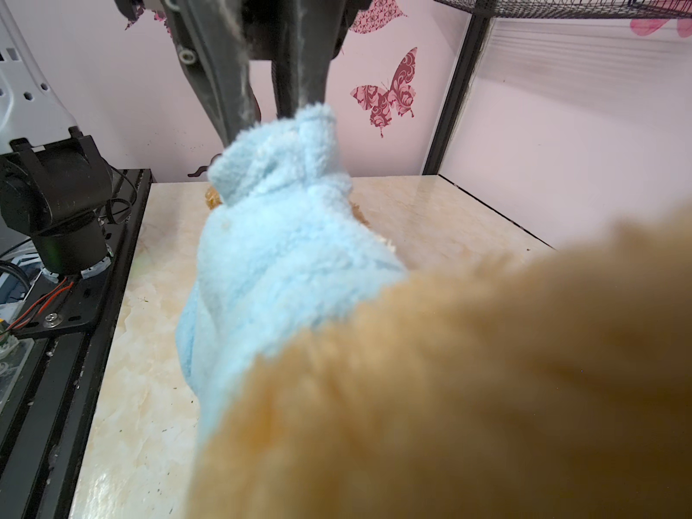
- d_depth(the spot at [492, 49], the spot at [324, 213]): 0.64 m
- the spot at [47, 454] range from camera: 0.20 m
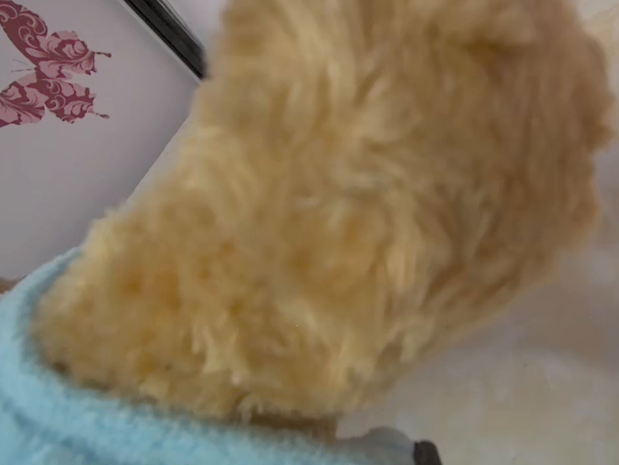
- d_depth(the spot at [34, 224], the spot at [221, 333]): 0.66 m
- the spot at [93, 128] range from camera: 0.77 m
